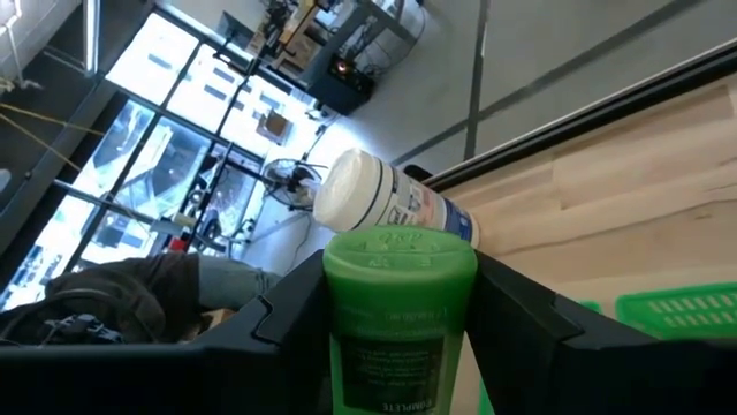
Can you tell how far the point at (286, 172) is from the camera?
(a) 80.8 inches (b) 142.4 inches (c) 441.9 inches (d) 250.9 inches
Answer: b
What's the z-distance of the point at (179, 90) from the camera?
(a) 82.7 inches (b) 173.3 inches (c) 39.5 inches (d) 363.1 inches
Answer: b
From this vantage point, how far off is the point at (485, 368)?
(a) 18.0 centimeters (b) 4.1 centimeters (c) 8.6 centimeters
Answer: c
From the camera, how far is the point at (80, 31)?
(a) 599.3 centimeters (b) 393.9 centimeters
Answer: b
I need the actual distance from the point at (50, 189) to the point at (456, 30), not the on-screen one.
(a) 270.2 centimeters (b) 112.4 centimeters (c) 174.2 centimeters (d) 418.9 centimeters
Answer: d
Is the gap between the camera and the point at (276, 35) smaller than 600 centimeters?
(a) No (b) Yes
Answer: b
